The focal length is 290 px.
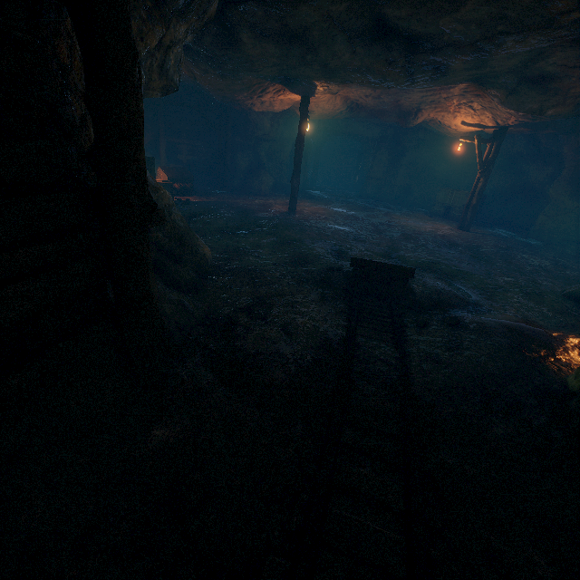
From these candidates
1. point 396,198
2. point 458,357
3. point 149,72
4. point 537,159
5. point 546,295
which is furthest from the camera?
point 396,198

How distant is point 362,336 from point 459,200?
16.8m

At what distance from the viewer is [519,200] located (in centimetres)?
1767

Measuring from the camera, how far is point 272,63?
25.1 ft

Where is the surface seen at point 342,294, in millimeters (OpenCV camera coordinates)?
(1054, 82, 5863)

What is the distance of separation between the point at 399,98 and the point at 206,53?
9.12 metres

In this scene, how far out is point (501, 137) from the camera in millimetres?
13008

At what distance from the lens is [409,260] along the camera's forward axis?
862cm

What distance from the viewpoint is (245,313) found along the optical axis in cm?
460

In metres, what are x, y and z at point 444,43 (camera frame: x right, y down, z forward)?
(3.12, -4.99, 5.86)

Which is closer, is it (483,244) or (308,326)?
(308,326)

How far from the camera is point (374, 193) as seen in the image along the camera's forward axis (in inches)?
893

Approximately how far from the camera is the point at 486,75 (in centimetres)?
779

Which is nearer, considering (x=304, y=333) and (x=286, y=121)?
(x=304, y=333)

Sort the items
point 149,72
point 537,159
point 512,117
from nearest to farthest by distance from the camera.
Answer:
1. point 149,72
2. point 512,117
3. point 537,159

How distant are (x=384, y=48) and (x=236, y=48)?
140 inches

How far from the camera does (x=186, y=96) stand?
15.7 metres

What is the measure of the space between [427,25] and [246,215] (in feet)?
26.7

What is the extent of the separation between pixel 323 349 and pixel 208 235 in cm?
603

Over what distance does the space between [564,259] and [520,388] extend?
37.8 ft

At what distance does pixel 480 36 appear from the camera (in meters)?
5.42

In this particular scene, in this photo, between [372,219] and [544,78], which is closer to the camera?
[544,78]

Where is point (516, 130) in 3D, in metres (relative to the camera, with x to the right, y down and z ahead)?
(10.51, -7.44, 13.48)
